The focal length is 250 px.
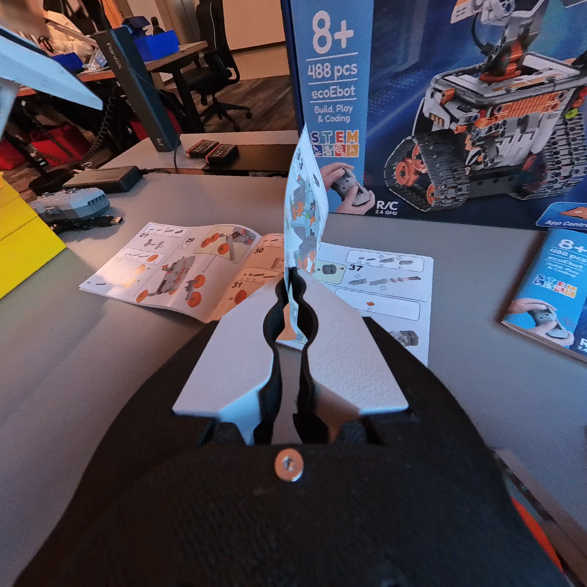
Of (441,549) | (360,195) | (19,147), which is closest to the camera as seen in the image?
(441,549)

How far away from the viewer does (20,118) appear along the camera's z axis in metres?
2.575

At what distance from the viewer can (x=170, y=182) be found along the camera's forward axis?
1.419 ft

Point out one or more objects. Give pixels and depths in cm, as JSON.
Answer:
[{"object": "open instruction booklet", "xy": [178, 270], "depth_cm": 27.0}, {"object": "large blue toy box", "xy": [444, 105], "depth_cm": 18.6}, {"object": "grey table", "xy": [63, 349], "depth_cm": 23.6}, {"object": "yellow bin", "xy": [22, 241], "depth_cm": 30.3}]

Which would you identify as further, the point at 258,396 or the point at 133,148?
the point at 133,148

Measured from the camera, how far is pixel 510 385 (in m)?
0.159

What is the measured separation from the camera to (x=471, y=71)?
168 millimetres

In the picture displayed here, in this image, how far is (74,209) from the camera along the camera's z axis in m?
0.353

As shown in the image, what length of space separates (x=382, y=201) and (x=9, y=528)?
0.383 metres

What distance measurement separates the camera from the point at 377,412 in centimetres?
6.4

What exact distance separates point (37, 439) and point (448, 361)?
1.014ft

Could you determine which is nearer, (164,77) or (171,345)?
(171,345)

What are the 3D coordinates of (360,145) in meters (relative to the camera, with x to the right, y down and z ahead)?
(0.062, -0.138, 0.229)

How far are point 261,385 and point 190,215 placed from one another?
0.342 meters

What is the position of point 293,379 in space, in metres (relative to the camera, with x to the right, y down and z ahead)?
(0.000, 0.064, 0.183)

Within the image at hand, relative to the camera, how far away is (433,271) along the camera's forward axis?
0.224 metres

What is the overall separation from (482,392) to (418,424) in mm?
137

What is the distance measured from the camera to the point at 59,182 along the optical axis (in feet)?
7.678
